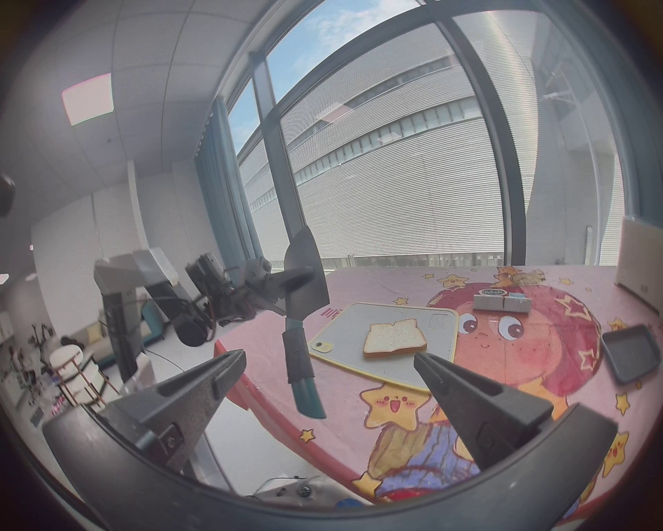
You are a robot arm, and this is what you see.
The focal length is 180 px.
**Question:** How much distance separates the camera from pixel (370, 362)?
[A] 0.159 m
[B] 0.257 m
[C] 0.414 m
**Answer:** B

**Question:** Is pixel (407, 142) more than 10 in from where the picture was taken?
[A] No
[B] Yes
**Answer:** B

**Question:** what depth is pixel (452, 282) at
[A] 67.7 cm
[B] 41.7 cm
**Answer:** B

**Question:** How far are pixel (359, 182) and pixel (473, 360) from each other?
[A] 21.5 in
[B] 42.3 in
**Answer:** B

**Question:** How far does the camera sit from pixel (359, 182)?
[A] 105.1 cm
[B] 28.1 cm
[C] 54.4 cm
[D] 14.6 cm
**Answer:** A

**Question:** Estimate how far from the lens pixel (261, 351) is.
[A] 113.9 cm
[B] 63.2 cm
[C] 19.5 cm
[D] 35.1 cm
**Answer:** D

